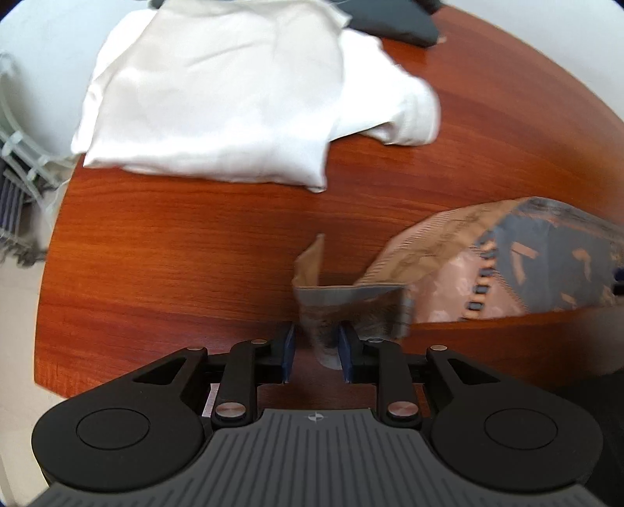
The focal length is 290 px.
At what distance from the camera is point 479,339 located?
0.206 m

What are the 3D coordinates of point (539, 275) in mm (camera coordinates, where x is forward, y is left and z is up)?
(231, -218, -16)

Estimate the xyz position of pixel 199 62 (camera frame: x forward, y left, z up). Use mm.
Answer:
(164, 87, 142)

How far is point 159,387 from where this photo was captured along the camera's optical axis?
0.213 ft

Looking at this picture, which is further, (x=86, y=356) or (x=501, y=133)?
(x=501, y=133)

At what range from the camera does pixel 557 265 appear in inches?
9.37

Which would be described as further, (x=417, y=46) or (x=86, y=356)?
(x=417, y=46)

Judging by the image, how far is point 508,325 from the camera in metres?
0.213

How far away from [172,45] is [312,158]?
0.494 feet

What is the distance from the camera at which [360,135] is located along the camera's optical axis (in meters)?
0.241

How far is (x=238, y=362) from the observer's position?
0.085 meters

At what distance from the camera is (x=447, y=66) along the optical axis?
0.990 ft

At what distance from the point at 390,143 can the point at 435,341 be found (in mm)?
163

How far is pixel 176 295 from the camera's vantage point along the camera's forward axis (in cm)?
18.6

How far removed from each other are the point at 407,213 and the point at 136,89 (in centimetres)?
22.7

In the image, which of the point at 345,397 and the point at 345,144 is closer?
the point at 345,397

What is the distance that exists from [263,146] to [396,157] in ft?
0.413
